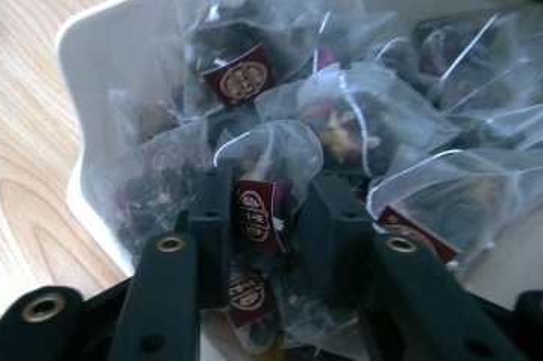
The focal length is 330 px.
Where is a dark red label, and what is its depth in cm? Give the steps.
Pixel: (241, 79)
Edge pixels: (216, 92), (270, 65)
Apparent size = sqrt((270 - 216)^2 + (92 - 65)^2) = 60 px
True size ≈ 1.9 cm
Distance = focal length * true size / apparent size = 330 * 1.9 / 60 = 10.4 cm
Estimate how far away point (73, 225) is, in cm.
17.8
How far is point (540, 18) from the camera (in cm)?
10.7
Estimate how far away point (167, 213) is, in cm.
11.6
